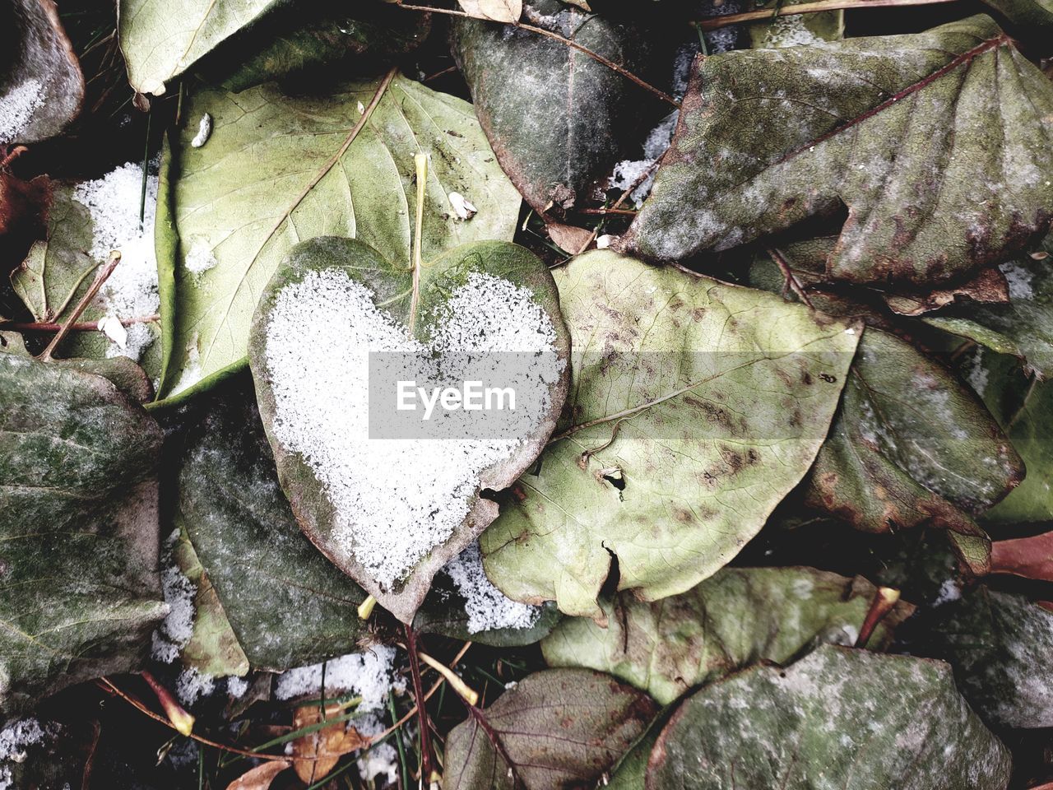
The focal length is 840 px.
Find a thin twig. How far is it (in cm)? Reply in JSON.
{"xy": [172, 726], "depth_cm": 14.5}
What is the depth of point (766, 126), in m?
0.13
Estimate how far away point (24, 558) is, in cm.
12.7
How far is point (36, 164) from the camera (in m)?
0.15
